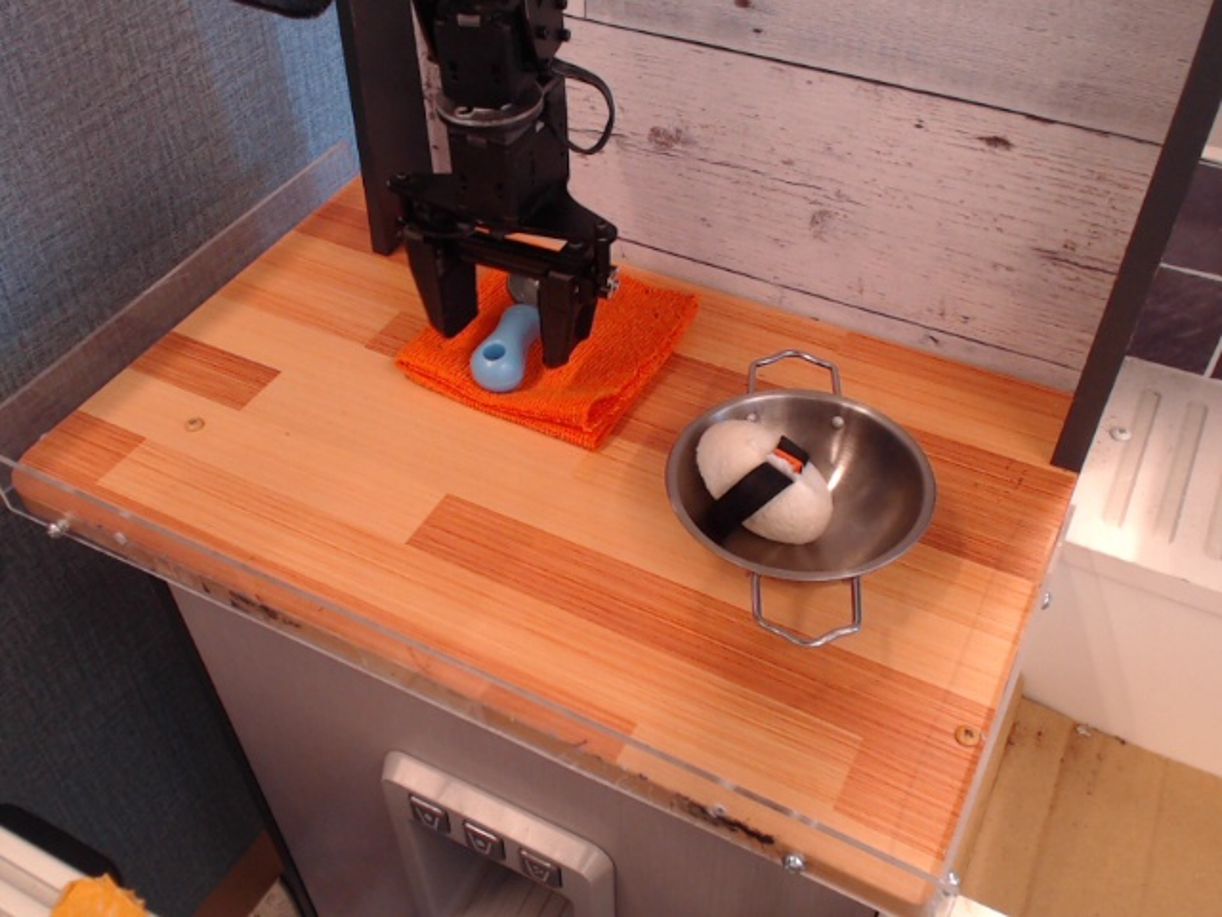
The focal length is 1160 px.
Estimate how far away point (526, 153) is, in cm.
44.3
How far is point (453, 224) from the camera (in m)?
0.488
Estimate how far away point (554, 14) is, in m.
0.425
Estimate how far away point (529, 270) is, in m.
0.473
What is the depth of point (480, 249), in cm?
47.8
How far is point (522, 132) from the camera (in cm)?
43.6
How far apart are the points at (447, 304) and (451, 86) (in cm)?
10.5
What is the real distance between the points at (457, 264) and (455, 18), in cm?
12.1
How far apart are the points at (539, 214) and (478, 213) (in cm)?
2.4
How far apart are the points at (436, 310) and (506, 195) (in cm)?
7.5
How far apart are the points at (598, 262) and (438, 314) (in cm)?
8.4
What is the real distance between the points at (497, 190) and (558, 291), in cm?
4.5
